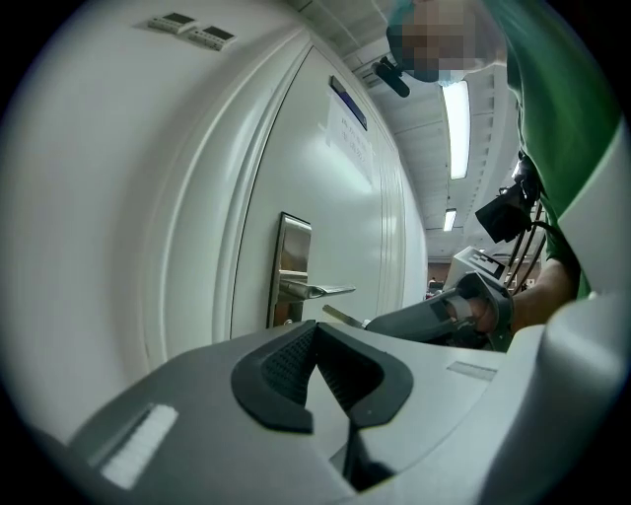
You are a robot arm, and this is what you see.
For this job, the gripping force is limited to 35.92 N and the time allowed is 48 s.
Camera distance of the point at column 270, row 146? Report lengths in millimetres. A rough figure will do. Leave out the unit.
223
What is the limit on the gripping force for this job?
The gripping force is limited to 35.92 N.
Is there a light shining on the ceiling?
Yes, a light is shining on the ceiling.
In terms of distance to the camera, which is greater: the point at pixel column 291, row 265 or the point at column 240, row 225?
point at pixel column 291, row 265
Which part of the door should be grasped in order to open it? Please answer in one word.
Handle
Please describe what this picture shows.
A wide-angle view past a dark gripper shows a white door with a metallic lever handle, while a person in green holds a grey device at the right beneath a lit ceiling.
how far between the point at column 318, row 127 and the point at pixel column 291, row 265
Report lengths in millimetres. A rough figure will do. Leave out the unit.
357
